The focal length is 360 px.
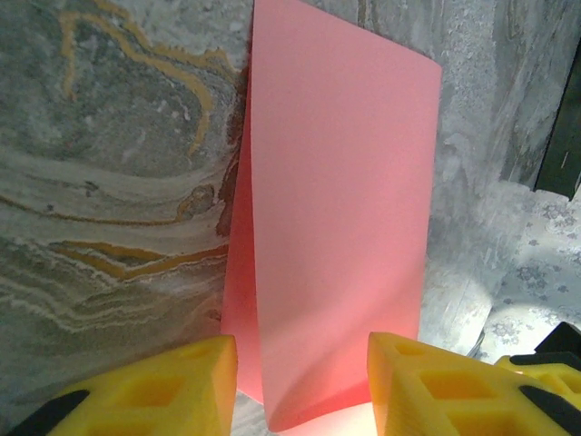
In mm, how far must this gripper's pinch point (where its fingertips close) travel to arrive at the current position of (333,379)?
45

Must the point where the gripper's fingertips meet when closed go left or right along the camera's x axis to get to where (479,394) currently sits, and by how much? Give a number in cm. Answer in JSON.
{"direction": "right", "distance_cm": 3.3}

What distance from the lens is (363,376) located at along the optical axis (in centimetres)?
14.7

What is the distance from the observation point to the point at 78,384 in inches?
2.66

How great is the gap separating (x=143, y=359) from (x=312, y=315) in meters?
0.051

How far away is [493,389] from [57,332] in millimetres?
79

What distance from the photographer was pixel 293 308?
4.17 inches

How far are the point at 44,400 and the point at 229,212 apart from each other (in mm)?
52

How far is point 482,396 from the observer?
64 mm

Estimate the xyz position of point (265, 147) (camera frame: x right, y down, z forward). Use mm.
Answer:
(-7, -17, 85)

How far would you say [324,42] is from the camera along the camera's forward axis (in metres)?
0.089

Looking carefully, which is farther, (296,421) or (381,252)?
(381,252)

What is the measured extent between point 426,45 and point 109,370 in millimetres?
140

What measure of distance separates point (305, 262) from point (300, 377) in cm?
4.0

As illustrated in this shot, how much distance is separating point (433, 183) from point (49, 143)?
16.9 centimetres

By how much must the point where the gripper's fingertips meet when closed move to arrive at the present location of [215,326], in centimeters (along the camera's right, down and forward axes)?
(-2.3, -0.6, 0.4)

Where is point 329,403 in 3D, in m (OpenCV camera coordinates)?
(0.013, 0.069, 0.131)

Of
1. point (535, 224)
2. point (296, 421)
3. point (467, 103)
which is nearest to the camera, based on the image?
point (296, 421)

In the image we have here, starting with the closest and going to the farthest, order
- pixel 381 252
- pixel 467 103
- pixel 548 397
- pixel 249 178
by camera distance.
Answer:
pixel 548 397
pixel 249 178
pixel 381 252
pixel 467 103

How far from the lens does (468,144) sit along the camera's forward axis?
0.204 meters

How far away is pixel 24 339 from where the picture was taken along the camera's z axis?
0.200 feet

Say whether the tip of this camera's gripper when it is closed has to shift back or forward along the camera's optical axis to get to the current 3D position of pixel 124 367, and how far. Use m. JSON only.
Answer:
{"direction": "back", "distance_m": 0.020}

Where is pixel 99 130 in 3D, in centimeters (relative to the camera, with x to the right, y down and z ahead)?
(-3.2, -1.5, 5.8)

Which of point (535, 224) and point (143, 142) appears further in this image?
point (535, 224)

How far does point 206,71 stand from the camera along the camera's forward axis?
0.069 meters

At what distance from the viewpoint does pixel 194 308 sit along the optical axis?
89 millimetres

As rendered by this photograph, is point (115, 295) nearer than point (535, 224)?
Yes
